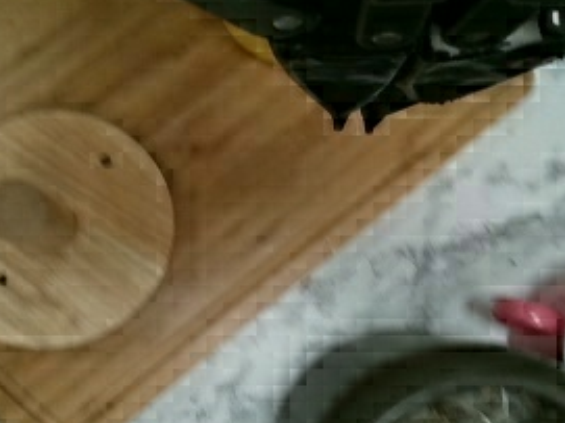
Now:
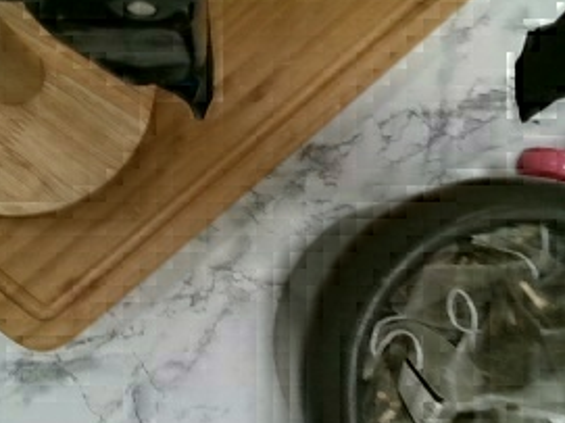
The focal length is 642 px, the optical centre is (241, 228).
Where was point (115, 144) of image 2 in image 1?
[135, 286]
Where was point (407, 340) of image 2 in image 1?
out of view
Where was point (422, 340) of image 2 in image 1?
out of view
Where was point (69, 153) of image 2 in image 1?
[94, 292]
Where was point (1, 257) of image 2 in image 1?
[27, 380]
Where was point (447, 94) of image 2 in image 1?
[432, 238]
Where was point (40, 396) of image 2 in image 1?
out of view
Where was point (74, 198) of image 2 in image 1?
[94, 332]
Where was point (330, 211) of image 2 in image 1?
[324, 340]
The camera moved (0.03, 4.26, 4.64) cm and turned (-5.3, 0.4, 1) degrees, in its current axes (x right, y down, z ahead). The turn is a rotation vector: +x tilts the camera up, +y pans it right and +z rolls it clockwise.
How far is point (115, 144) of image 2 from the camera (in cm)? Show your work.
Match in image 1: (135, 286)
Lens distortion: small
Corrected for the turn = (135, 286) rotated by (5.3, -0.4, -1) degrees = (131, 228)
Parallax in y = 228 - 144 = 84 px
Pixels from centre = 228 - 228 = 0 px
Depth = (focal length × move down - pixels from centre × move ahead) / parallax = (642 × 4.26 - 0 × 4.64) / 84 = (2734.92 - 0) / 84 = 2734.92 / 84 = 32.6 cm
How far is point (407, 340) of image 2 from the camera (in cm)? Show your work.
Match in image 1: out of view, so can't triangulate
Depth by eye ≈ 22.5 cm
